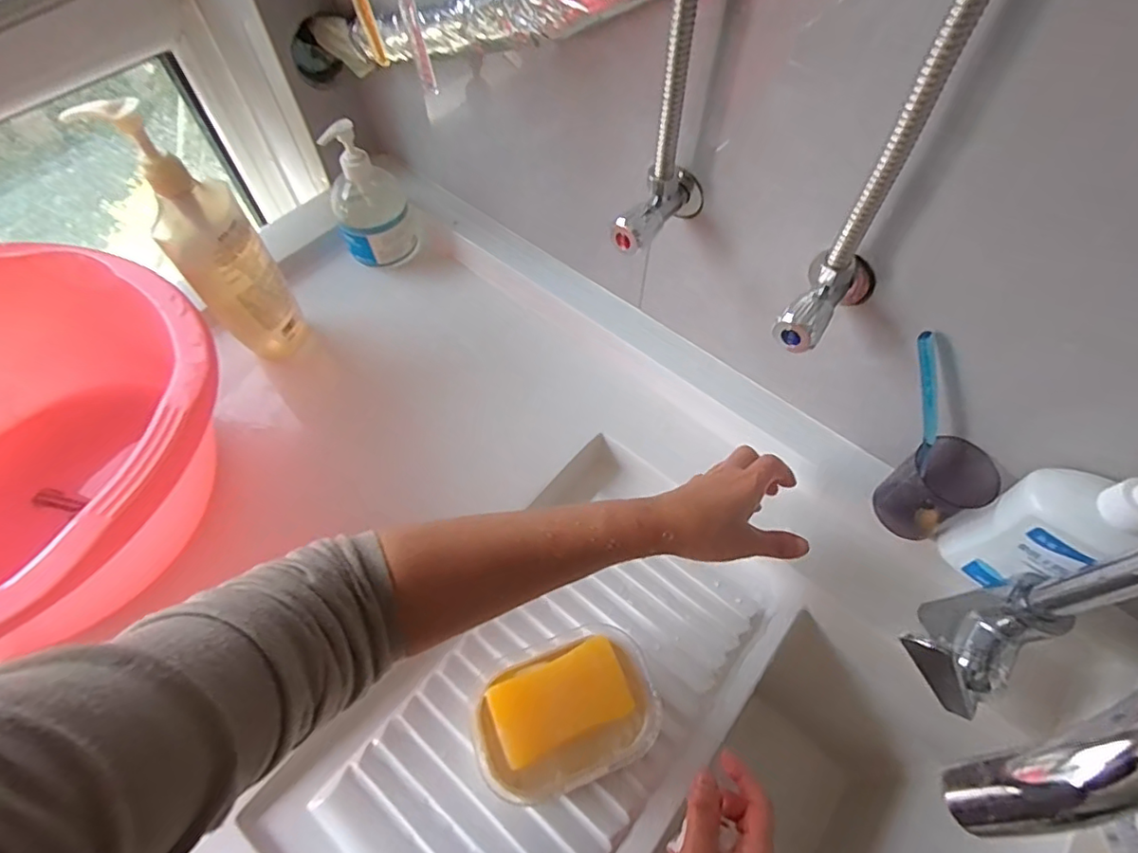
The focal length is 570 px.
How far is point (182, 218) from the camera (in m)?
0.520
